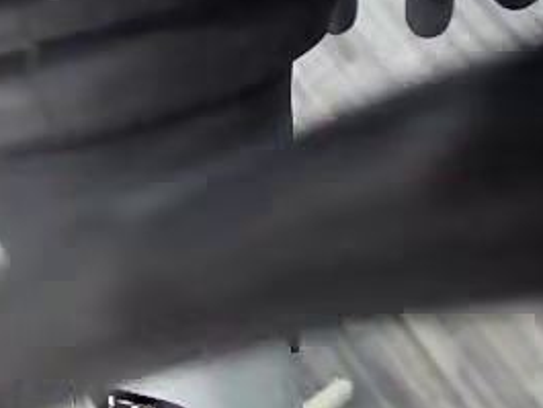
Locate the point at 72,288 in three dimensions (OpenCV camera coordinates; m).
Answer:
(-0.023, 0.010, 0.075)

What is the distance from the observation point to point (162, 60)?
49 mm

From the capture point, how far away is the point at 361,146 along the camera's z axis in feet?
0.244

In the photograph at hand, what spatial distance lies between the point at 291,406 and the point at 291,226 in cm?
2.0

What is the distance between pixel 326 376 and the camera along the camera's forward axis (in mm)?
723

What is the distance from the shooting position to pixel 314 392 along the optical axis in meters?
0.731

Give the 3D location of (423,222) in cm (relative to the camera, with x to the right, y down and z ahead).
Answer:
(1.8, 0.2, 7.3)

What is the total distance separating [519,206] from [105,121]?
0.048 meters

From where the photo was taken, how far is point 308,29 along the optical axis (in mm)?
58

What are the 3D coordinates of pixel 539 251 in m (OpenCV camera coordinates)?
(0.033, 0.006, 0.074)

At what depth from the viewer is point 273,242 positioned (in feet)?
0.243

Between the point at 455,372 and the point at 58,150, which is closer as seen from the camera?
the point at 58,150

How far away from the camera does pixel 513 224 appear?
0.072 metres

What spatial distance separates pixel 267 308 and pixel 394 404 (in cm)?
65.6

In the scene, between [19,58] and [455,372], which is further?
[455,372]

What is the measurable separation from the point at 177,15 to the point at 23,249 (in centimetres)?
3.0

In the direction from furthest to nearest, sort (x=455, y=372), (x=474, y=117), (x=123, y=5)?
1. (x=455, y=372)
2. (x=474, y=117)
3. (x=123, y=5)

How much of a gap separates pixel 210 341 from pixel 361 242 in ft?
0.084

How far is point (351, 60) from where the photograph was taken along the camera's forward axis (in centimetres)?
70.2

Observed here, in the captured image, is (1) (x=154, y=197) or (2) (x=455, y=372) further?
(2) (x=455, y=372)

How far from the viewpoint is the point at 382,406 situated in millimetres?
691

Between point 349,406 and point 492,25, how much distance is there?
1.473 feet

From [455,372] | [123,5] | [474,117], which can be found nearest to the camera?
[123,5]
